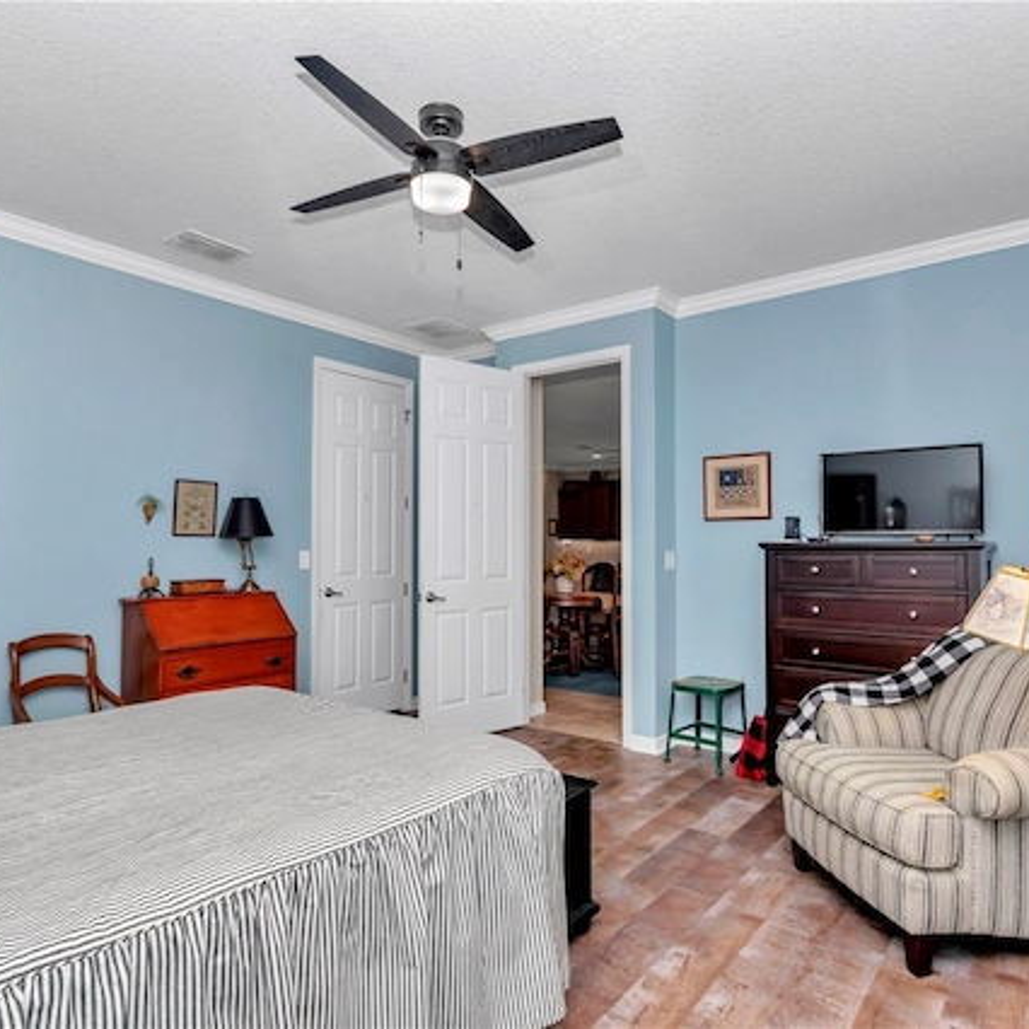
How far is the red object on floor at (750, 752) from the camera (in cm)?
374.2
